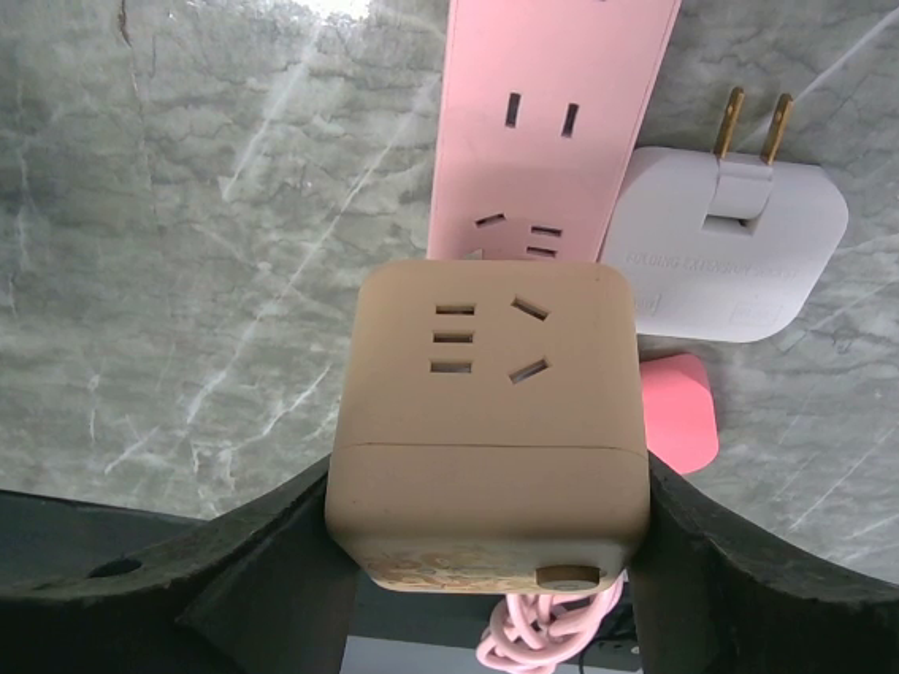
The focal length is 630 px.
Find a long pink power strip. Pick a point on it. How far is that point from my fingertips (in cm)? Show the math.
Where the fingertips would meet: pixel (493, 455), depth ≈ 14.9 cm
Long pink power strip: pixel (547, 80), depth ≈ 12.9 cm
Forward = object depth − fingertip depth = 12.9 − 14.9 = -2.0 cm
Right of the fingertips ≈ 1.2 cm
Down from the fingertips ≈ -8.0 cm
Straight-line distance = √(forward² + right² + down²) = √((-2.0)² + 1.2² + (-8.0)²) = 8.3 cm
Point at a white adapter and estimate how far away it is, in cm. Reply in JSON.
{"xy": [723, 238], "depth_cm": 17.0}
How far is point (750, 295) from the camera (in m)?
0.185
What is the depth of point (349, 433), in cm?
10.9
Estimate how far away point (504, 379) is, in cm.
11.2
